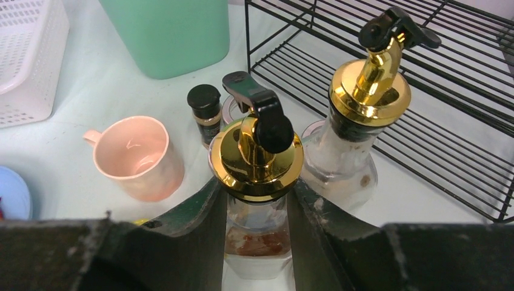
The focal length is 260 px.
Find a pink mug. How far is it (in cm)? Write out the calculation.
Pixel: (136, 157)
Edge pixels: (120, 121), (155, 201)
Span in pixels = sqrt((155 - 120)^2 + (201 - 121)^2) = 87 px
Physical span ≈ 11.2 cm
Depth = focal length * physical span / span in pixels = 260 * 11.2 / 87 = 33.5 cm
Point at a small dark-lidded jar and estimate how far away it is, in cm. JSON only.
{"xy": [204, 94], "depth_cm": 32.3}
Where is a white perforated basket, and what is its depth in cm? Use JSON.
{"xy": [42, 33], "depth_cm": 39.4}
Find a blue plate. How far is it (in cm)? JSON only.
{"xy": [15, 203], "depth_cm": 35.1}
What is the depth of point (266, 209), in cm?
13.1
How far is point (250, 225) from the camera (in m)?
0.144
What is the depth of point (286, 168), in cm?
10.2
